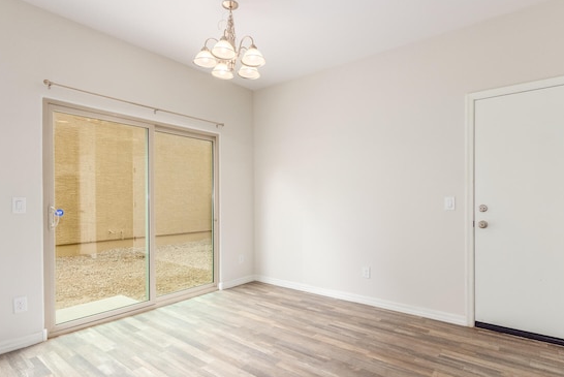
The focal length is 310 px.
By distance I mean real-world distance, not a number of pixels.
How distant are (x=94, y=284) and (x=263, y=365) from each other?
6.85ft

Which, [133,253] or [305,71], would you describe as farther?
[305,71]

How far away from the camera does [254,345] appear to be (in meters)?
2.62

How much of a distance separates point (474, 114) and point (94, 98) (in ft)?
12.3

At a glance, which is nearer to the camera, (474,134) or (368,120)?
(474,134)

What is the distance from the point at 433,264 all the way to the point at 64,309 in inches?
147

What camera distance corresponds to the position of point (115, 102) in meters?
3.27

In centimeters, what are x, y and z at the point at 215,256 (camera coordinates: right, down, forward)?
(-94, 97, 430)

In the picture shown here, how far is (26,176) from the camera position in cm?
266

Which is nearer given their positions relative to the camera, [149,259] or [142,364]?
[142,364]

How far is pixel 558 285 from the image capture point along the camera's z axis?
261 centimetres

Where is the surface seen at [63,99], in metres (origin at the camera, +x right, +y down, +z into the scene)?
(-2.03, -0.82, 2.90)

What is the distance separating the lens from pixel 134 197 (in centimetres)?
354

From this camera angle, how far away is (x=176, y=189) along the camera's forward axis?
3928 millimetres

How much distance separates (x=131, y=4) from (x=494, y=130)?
3481 mm

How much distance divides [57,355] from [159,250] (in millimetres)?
1452

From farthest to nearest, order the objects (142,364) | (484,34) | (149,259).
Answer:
(149,259) → (484,34) → (142,364)

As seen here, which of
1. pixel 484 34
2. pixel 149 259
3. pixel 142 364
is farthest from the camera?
pixel 149 259

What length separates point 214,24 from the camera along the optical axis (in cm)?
306

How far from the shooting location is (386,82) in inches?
141

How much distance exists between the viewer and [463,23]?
3.03m

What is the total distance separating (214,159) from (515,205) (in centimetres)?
350

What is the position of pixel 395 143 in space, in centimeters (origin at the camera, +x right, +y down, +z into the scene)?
(127, -51, 349)
